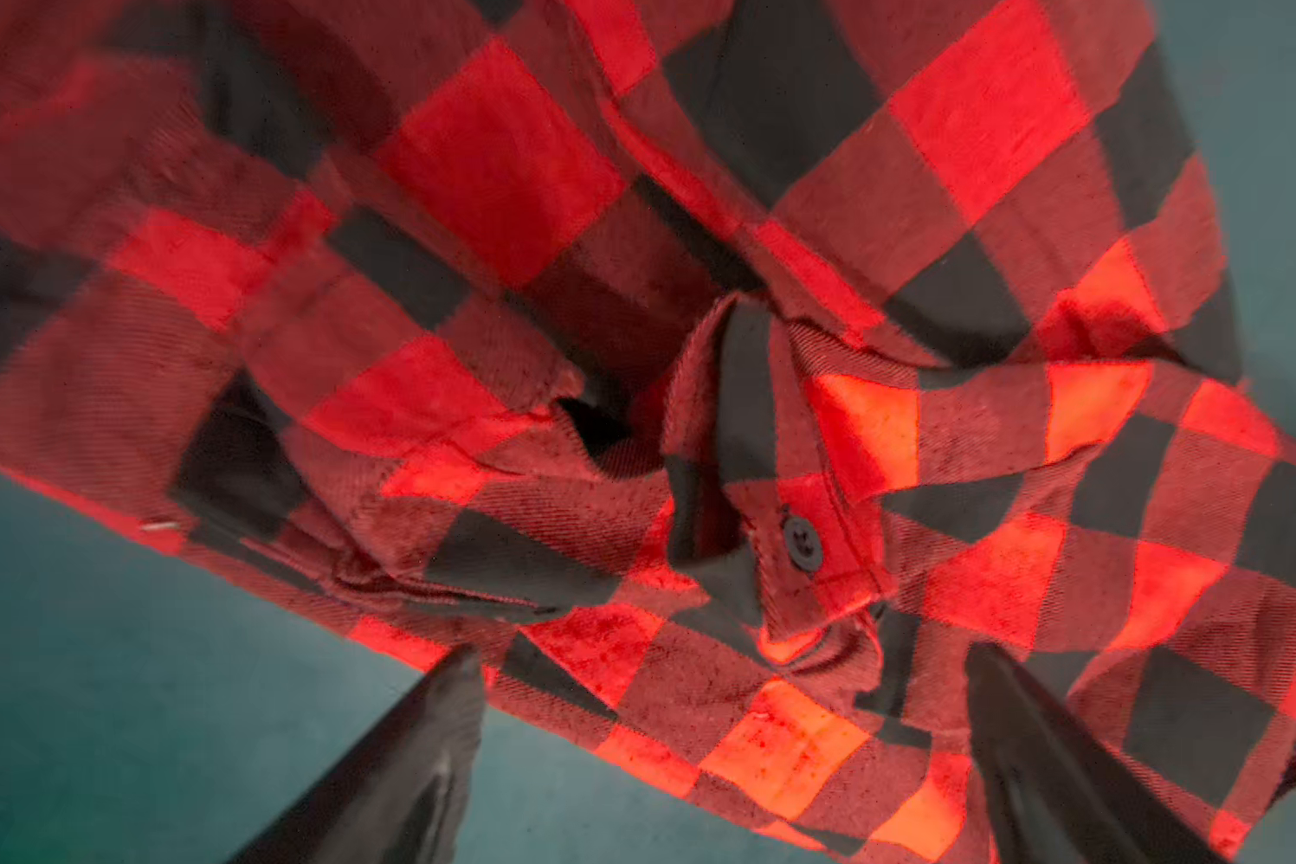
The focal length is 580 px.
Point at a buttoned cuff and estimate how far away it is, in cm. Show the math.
Position in the image: (799, 545)
Endpoints: (697, 329), (831, 623)
Size in pixels = sqrt((831 - 697)^2 + (623 - 329)^2) = 323 px
Real size ≈ 6.6 cm
Depth = focal length * real size / size in pixels = 580 * 6.6 / 323 = 11.9 cm
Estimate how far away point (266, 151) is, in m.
0.10
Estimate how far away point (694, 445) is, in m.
0.13
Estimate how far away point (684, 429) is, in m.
0.12
